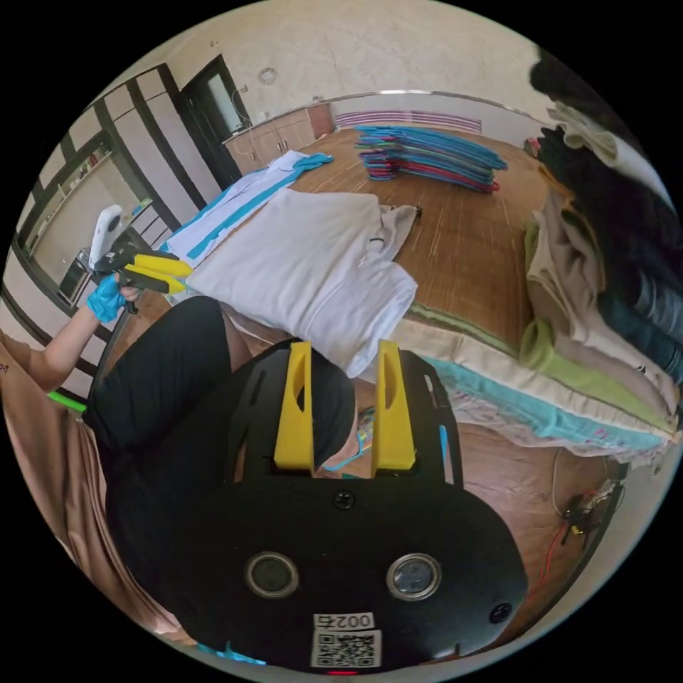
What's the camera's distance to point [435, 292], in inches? 9 in.
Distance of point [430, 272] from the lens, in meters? 0.24 m.
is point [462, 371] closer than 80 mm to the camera Nope.
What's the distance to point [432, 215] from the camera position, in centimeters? 30 cm.
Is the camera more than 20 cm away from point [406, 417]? Nope.
